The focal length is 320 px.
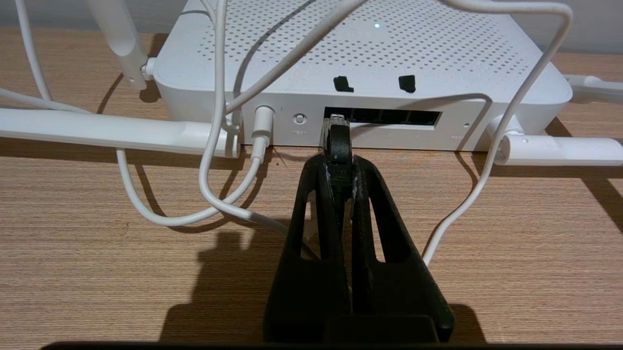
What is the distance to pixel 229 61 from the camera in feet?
0.538

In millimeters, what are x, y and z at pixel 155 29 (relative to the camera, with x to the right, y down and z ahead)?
(-135, -130, 271)

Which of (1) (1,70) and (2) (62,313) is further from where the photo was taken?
(1) (1,70)

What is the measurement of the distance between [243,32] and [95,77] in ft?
0.385

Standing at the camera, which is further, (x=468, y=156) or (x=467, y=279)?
(x=468, y=156)

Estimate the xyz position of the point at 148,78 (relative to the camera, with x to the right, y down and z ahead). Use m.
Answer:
(-0.095, -0.059, 0.183)

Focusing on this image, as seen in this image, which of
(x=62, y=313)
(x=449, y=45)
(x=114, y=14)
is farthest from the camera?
(x=449, y=45)

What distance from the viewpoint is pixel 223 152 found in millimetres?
146

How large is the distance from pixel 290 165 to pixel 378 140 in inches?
2.04

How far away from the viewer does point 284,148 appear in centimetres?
18.3

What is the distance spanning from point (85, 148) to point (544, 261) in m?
0.241

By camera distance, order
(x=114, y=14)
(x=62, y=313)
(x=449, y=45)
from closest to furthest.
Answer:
(x=62, y=313)
(x=114, y=14)
(x=449, y=45)

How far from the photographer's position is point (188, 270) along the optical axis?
0.134m

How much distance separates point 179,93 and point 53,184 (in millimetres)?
80

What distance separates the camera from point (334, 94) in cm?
15.3

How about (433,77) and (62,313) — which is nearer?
(62,313)

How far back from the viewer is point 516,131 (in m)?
0.160

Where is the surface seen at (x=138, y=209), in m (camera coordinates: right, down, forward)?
(-0.068, 0.012, 0.124)

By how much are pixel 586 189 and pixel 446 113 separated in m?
0.092

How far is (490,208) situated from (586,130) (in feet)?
0.370

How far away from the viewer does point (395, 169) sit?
0.176 metres

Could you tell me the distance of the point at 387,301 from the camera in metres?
0.072

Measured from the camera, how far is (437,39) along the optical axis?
0.188 metres
